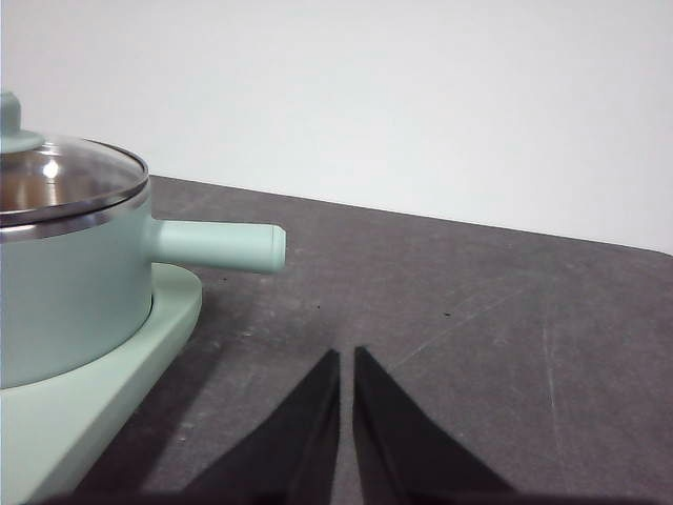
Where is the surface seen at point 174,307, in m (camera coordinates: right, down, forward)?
(-0.117, 0.039, 0.324)

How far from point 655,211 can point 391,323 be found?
0.489 metres

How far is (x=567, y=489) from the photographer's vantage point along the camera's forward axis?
0.968 feet

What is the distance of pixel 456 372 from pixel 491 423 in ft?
0.183

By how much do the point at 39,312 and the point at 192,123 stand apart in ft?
1.840

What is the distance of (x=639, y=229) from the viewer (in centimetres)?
70.3

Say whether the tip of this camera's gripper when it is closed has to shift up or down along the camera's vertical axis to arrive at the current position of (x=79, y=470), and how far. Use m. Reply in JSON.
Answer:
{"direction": "down", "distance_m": 0.073}

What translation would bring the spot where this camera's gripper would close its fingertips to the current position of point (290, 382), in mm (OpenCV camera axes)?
(-41, 68, 230)

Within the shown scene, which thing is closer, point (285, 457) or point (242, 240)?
point (285, 457)

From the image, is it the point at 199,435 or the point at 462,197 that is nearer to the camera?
the point at 199,435

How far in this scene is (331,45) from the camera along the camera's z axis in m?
0.663

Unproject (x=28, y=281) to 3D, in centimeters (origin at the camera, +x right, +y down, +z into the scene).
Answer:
(-14.8, 1.4, 22.3)

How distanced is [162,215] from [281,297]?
0.252 metres

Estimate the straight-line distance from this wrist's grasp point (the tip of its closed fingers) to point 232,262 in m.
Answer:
0.183

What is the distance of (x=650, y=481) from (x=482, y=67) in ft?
1.717

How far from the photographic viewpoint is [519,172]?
2.277 ft

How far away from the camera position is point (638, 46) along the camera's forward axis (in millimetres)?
610

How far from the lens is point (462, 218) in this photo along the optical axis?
73.6cm

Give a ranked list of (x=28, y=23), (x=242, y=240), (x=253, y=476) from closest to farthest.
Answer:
(x=253, y=476) < (x=242, y=240) < (x=28, y=23)

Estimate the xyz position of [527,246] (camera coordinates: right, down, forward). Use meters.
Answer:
(0.261, -0.006, 0.680)

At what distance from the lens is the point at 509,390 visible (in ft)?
1.238

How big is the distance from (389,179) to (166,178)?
1.173 feet

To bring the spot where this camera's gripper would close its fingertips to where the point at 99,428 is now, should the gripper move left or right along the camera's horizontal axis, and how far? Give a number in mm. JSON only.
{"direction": "left", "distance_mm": 121}

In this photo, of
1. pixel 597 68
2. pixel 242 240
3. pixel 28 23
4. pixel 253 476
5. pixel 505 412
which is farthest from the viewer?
pixel 28 23

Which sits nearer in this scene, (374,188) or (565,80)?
(565,80)

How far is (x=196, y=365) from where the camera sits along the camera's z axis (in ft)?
1.172

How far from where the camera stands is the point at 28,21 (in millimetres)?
700
